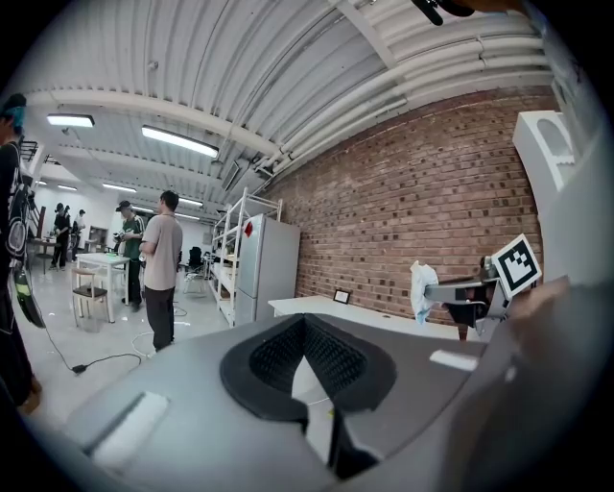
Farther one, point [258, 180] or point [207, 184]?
point [207, 184]
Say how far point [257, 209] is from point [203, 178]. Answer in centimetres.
214
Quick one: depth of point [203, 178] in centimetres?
294
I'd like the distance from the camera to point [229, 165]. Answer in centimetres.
268
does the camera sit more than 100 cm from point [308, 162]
Yes.
